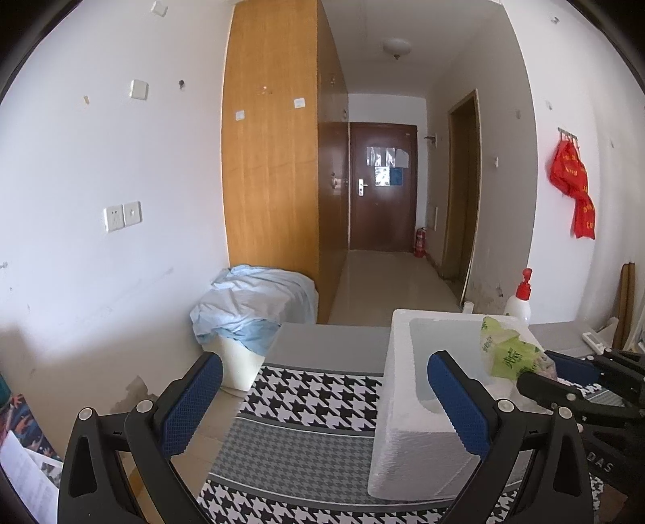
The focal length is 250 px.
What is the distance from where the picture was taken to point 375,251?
3823 millimetres

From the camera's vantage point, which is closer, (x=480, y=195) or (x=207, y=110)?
(x=207, y=110)

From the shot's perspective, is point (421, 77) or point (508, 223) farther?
point (421, 77)

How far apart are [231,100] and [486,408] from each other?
5.436 feet

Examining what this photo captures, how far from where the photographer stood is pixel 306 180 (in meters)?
1.267

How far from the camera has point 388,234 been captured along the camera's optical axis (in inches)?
147.57

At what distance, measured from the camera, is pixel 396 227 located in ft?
12.106

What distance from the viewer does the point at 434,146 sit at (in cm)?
280.2

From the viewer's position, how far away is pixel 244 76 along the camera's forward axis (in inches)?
41.35

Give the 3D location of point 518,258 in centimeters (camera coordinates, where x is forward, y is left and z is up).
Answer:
(121.0, -121.9, 13.8)

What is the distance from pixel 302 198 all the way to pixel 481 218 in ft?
4.904

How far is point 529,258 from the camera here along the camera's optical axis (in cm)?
109.0

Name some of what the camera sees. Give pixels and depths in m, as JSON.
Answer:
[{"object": "wooden wardrobe", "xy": [274, 133], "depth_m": 1.184}, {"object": "houndstooth cloth", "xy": [306, 403], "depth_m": 0.349}, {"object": "foam box", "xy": [399, 407], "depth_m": 0.154}]

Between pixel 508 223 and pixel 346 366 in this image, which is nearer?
pixel 346 366

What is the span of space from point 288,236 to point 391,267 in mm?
2053

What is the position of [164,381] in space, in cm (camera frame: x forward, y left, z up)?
(91.0, 74.2, -46.7)

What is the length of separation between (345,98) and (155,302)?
3.126m

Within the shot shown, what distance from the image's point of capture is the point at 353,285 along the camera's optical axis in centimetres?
261.1
